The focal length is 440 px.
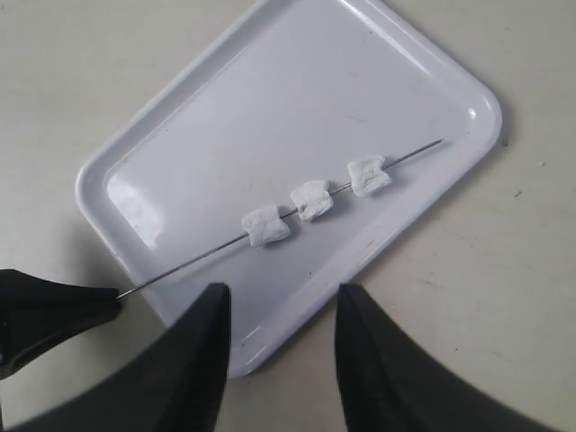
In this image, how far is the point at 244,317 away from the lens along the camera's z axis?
0.980 ft

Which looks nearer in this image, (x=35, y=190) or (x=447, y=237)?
(x=447, y=237)

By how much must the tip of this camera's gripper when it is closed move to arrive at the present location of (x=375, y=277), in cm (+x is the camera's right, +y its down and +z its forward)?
(5.8, 2.0, 16.7)

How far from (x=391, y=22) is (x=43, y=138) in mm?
282

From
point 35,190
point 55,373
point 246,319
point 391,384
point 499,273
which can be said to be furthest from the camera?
point 35,190

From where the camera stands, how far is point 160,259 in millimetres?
318

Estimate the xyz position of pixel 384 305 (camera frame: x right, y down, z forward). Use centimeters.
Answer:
(6.3, 6.9, 28.4)

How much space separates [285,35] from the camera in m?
0.331

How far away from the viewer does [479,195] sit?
0.285 meters

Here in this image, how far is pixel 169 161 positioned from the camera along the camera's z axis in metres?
0.331

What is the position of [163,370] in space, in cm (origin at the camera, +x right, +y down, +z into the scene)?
(-2.1, 2.9, 7.5)

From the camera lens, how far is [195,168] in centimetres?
32.5

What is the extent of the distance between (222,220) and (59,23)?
22.9 cm

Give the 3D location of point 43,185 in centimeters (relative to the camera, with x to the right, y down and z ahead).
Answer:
(-19.0, -0.9, 35.0)

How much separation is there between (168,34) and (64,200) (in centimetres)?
15.3

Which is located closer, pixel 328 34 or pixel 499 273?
pixel 499 273

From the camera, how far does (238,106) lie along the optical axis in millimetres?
328

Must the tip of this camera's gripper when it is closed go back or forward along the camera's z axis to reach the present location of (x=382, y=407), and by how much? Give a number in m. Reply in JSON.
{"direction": "back", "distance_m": 0.046}

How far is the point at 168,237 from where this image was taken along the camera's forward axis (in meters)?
0.320

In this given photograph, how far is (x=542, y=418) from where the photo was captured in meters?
0.255

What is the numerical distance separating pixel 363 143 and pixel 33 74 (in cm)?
28.0

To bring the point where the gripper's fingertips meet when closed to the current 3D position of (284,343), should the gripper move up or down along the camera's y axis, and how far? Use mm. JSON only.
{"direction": "down", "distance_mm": 64}

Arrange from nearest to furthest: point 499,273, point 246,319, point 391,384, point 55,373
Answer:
point 391,384 → point 499,273 → point 246,319 → point 55,373

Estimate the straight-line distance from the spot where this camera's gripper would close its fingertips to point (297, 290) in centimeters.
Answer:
17.7

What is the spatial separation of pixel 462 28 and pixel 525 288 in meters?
0.177

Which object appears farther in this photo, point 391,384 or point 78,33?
point 78,33

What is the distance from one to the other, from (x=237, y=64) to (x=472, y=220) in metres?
0.200
